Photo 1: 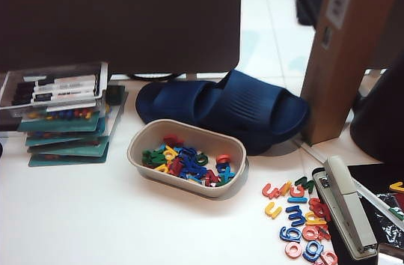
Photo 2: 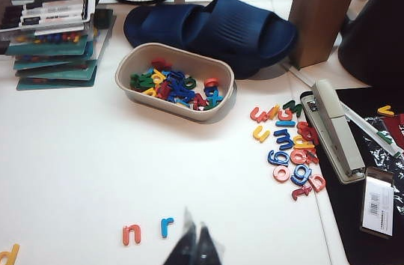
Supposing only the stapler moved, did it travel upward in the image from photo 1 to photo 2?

Yes

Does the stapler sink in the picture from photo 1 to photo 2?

No

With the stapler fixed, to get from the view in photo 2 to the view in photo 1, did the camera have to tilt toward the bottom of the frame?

No

